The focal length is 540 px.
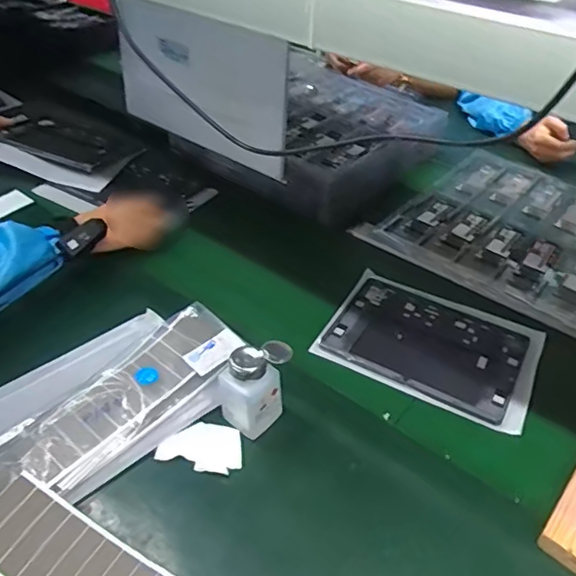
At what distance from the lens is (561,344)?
28.71 inches

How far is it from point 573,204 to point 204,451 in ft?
2.696

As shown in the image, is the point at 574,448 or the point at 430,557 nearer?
the point at 430,557

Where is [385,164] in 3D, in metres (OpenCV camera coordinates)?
(0.186, -0.235, 1.005)

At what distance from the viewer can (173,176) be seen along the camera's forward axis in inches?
43.33

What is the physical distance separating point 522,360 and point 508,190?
0.452 m

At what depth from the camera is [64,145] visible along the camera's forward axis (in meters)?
1.161

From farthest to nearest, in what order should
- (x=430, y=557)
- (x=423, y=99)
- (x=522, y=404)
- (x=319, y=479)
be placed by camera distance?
(x=423, y=99) > (x=522, y=404) > (x=319, y=479) > (x=430, y=557)

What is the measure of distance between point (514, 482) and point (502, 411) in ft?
0.319

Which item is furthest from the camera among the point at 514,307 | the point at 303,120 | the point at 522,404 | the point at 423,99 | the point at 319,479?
the point at 423,99

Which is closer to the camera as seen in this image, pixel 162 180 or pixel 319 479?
pixel 319 479

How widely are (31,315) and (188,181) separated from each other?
16.29 inches

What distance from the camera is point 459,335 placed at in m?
0.760

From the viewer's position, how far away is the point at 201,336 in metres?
0.717

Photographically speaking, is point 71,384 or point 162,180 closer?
point 71,384

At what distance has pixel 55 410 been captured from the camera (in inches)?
25.65

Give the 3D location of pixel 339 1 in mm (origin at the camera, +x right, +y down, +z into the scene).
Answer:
(41, -223, 412)

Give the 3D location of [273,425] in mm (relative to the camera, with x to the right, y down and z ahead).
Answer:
(-15, 162, 647)

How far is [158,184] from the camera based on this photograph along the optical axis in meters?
1.102

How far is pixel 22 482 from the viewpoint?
0.577 metres

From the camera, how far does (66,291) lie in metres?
0.788

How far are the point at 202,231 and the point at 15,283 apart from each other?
0.305 metres

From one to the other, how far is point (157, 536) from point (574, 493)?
1.406 feet
